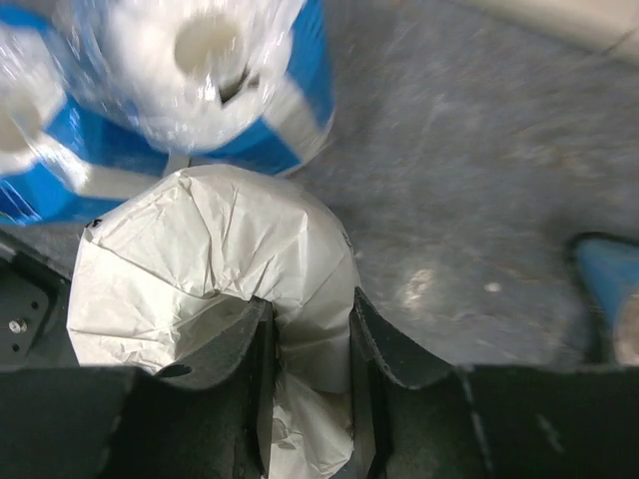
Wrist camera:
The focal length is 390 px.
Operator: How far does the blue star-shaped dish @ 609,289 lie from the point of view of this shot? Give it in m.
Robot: 0.258 m
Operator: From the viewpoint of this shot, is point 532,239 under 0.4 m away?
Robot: yes
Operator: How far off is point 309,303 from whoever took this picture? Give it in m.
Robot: 0.122 m
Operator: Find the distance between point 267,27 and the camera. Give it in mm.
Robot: 163 mm
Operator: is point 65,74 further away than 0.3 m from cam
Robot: no
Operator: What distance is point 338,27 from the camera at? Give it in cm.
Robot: 28.0 cm
